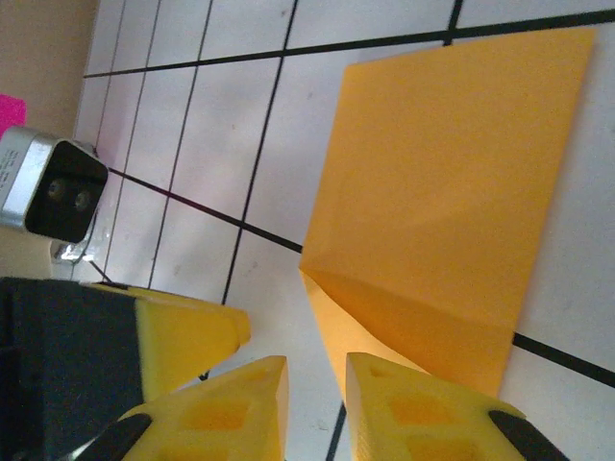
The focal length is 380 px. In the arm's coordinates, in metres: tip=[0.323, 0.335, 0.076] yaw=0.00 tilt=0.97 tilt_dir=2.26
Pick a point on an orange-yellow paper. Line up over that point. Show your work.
Orange-yellow paper: at (447, 144)
Going straight down, the gripper lands at: (432, 355)
Error right in the picture ≈ 0.015 m
Error up in the picture ≈ 0.076 m
Picture right, in the arm's axes = (cos(yaw), sin(yaw)) = (cos(0.00), sin(0.00)) = (1.000, 0.000)
Picture up, in the arm's axes = (-sin(yaw), cos(yaw)) = (0.000, 1.000)
Move = error right × picture right + error up × picture up = 0.015 × (1.000, 0.000) + 0.076 × (0.000, 1.000) = (0.015, 0.076) m
New position = tip + move = (0.323, 0.335) + (0.015, 0.076) = (0.338, 0.411) m
Distance to move = √(0.015² + 0.076²) = 0.077 m
Lined up before moving (within 0.02 m)? 0.077 ≥ 0.02, so no
